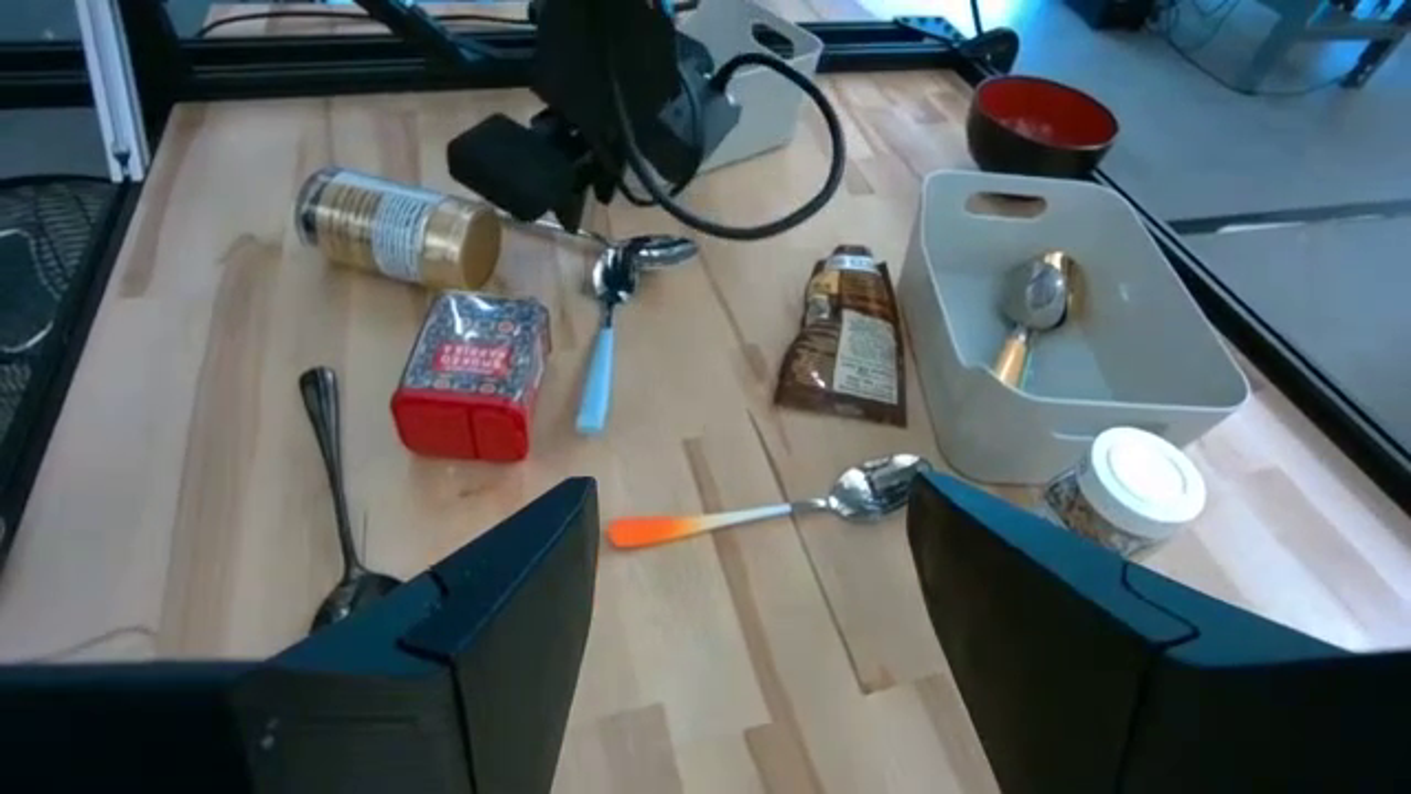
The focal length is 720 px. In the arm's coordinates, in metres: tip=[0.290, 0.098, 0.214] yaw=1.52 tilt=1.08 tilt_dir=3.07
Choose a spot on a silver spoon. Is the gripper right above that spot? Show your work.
Silver spoon: at (869, 492)
Spot straight below the gripper: below the picture
Offset right in the picture ≈ 0.083 m
Offset up in the picture ≈ 0.149 m
Picture right, in the arm's axes = (cos(yaw), sin(yaw)) = (cos(1.52), sin(1.52)) = (0.051, 0.999)
Picture up, in the arm's axes = (-sin(yaw), cos(yaw)) = (-0.999, 0.051)
Move = offset right × picture right + offset up × picture up = 0.083 × (0.051, 0.999) + 0.149 × (-0.999, 0.051) = (-0.145, 0.091) m
Goal = tip + move = (0.290, 0.098) + (-0.145, 0.091) = (0.145, 0.189) m
Distance to move = √((-0.145)² + 0.091²) = 0.171 m
Lined up (within 0.02 m)? 0.171 ≥ 0.02, so no
